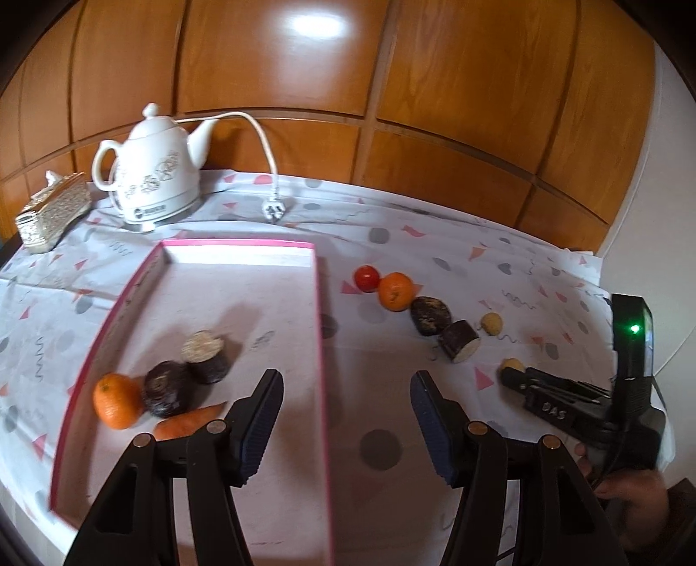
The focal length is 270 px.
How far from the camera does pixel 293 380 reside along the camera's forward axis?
19.6 centimetres

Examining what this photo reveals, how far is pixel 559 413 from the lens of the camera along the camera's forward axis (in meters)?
0.127

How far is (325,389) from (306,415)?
2.7 cm

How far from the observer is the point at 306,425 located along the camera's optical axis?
17.2 cm

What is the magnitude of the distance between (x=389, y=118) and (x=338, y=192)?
0.562 feet

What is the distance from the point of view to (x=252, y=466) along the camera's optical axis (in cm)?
7.0

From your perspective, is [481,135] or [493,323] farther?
[481,135]

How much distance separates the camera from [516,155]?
1.346 ft

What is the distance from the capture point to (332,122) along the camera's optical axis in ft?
1.313

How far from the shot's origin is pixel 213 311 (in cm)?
23.1

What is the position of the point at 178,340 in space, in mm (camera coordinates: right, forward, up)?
(-146, 199, -32)

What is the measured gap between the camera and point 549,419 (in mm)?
134

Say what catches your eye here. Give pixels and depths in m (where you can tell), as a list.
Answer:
- carrot (187, 420): 0.139 m
- pink-rimmed tray (279, 308): 0.248 m
- tomato (366, 278): 0.281 m
- tissue box (52, 211)
- white kettle (154, 178): 0.282 m

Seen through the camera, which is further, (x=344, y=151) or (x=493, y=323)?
(x=344, y=151)

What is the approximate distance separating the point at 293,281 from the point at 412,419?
7.04 inches

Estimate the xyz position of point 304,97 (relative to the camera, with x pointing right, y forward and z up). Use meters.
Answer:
(-0.073, 0.363, 0.361)

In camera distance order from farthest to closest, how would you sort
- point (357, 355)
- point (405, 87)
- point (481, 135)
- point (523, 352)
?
1. point (481, 135)
2. point (405, 87)
3. point (523, 352)
4. point (357, 355)

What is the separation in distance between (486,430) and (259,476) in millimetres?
140
